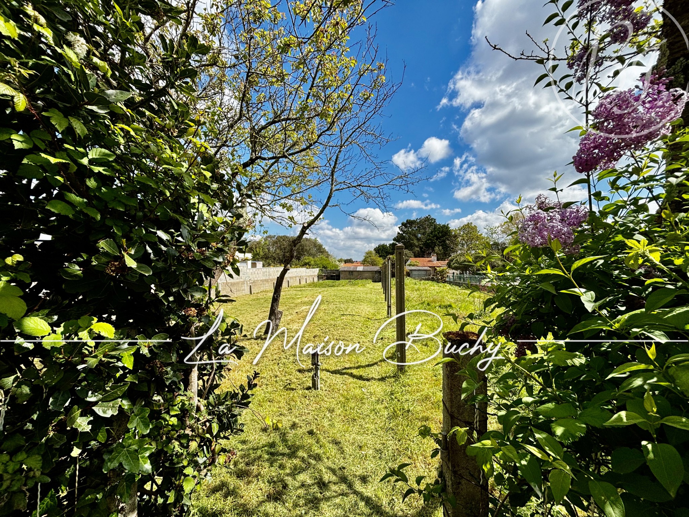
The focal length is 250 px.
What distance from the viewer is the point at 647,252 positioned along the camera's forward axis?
0.61 m

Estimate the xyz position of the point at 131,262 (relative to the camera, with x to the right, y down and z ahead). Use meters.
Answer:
(-0.73, 0.01, 0.87)

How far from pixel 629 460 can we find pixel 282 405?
11.3 feet

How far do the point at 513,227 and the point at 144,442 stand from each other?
2.08m

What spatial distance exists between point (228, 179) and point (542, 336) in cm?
191

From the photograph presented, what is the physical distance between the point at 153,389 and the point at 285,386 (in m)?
2.97

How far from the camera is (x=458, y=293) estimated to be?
30.9 ft

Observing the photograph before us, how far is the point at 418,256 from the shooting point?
51031 mm

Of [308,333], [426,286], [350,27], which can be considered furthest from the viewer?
[426,286]

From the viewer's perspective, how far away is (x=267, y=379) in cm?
406

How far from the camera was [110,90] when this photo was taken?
86cm

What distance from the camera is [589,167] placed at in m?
1.08

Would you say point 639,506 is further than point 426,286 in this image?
No

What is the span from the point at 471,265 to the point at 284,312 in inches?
336

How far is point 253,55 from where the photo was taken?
2.79m

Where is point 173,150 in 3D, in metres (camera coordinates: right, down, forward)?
(-0.85, -0.53, 1.25)

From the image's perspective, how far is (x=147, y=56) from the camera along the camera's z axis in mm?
1549

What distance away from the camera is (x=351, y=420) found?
2.96 metres

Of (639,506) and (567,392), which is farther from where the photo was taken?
(567,392)

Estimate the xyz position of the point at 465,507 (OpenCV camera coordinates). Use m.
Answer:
(0.62, 1.29, 1.31)

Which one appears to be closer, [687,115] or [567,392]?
[567,392]

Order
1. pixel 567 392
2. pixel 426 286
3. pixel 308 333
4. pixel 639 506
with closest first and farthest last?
pixel 639 506
pixel 567 392
pixel 308 333
pixel 426 286

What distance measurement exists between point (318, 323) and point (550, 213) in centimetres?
622
